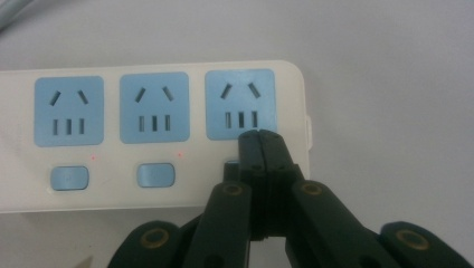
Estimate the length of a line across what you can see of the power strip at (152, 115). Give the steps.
True span ~ 6.9 cm
Edge pixels: (151, 66), (156, 206)
Span in pixels = sqrt((156 - 151)**2 + (206 - 66)**2) = 140 px
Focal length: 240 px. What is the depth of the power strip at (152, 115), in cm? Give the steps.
Distance = focal length * true span / span in pixels = 240 * 6.9 / 140 = 11.8 cm
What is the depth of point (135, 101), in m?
0.12
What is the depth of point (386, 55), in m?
0.15
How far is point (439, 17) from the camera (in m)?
0.15
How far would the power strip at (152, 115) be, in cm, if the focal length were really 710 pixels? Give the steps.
Distance = focal length * true span / span in pixels = 710 * 6.9 / 140 = 35.0 cm
